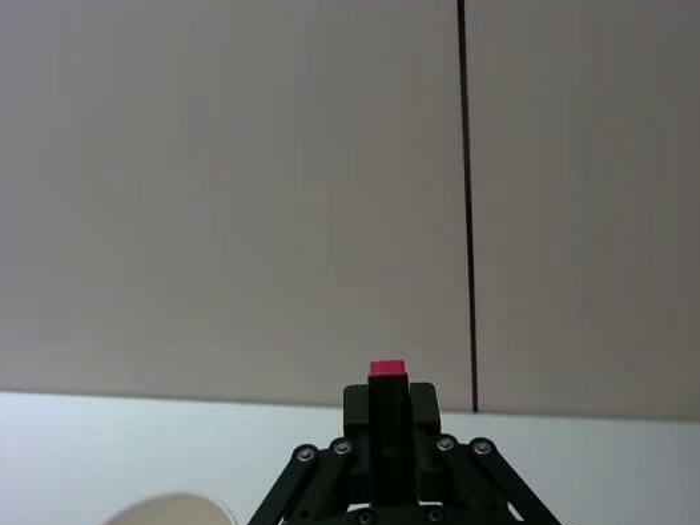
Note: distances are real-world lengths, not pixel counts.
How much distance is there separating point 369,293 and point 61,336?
0.346 meters

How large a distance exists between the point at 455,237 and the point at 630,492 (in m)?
0.246

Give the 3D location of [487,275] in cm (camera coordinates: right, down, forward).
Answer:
(11.4, 1.1, 42.8)

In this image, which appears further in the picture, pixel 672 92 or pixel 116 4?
pixel 116 4

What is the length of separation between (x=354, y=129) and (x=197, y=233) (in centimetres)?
17.5

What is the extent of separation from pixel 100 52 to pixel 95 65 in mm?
12

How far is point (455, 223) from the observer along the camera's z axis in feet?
1.348

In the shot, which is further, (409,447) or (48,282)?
(48,282)

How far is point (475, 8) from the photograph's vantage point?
1.086 feet

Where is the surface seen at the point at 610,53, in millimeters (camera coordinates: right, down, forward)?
(170, -137, 325)

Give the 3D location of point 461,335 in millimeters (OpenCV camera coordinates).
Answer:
(99, 65, 464)

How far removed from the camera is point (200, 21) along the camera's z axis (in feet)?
1.229

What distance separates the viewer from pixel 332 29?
0.358m

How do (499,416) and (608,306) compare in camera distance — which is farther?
(499,416)

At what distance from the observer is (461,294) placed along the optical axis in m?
0.443

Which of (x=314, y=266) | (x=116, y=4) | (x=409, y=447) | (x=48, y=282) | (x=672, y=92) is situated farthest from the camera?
(x=48, y=282)

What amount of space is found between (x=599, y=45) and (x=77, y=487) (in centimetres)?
55.4

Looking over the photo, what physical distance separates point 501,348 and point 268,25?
0.325 m

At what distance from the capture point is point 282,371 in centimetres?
53.3

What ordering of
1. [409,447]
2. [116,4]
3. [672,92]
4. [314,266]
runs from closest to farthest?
[409,447] < [672,92] < [116,4] < [314,266]

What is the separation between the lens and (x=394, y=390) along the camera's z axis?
0.165 m

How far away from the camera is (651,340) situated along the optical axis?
42.2 centimetres

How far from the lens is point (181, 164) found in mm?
437
